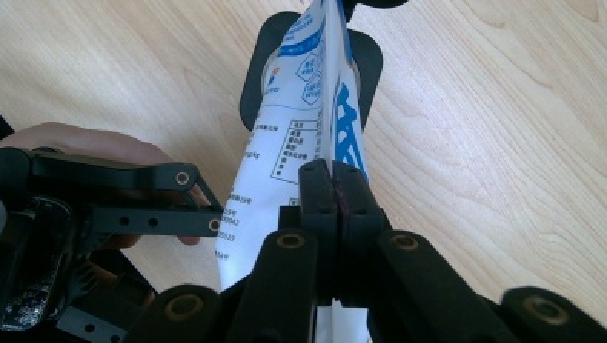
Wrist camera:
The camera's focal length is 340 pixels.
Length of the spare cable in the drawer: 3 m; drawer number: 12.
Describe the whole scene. A black gripper is closed on a white packet with blue printing and dark text, above a light wood-grain surface. Another black mechanical linkage is at the left with a person's hand behind it, and a dark rounded base sits beyond the packet.
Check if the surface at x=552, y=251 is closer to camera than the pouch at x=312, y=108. no
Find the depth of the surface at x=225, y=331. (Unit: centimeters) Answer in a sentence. The camera sees the surface at x=225, y=331 at a depth of 5.7 cm.
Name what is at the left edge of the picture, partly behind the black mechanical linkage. It is part of a person's hand.
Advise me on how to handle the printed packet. Grip it gently, without squeezing hard.
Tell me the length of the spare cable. 3 m
